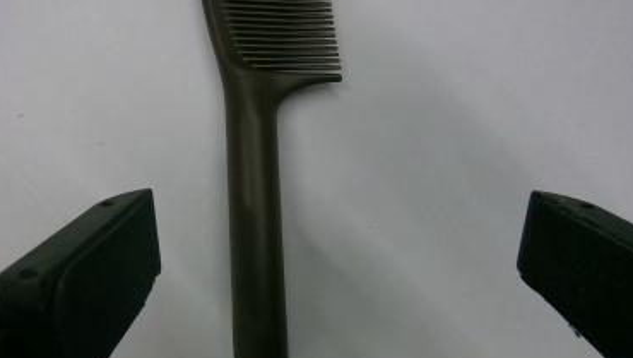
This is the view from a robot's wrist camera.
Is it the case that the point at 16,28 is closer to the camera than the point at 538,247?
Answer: No.
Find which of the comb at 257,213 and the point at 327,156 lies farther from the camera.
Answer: That's the point at 327,156.
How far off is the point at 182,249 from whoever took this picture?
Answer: The depth is 14 cm.
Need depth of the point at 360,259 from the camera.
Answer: 15 cm, roughly.
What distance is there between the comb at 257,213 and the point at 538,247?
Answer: My estimate is 8 cm.
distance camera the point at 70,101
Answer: Close to 14 cm.
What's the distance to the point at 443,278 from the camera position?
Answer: That's 16 cm.
